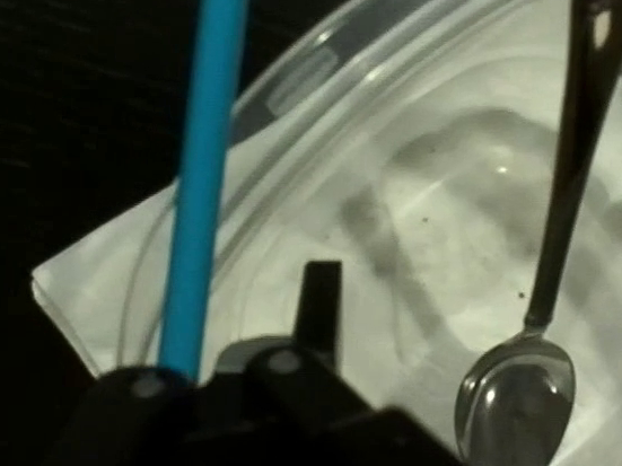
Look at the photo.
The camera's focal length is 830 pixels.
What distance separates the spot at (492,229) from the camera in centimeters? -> about 23.3cm
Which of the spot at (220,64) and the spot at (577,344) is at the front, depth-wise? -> the spot at (220,64)
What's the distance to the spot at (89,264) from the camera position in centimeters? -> about 22.7cm
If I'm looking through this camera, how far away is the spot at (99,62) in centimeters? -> about 22.2cm
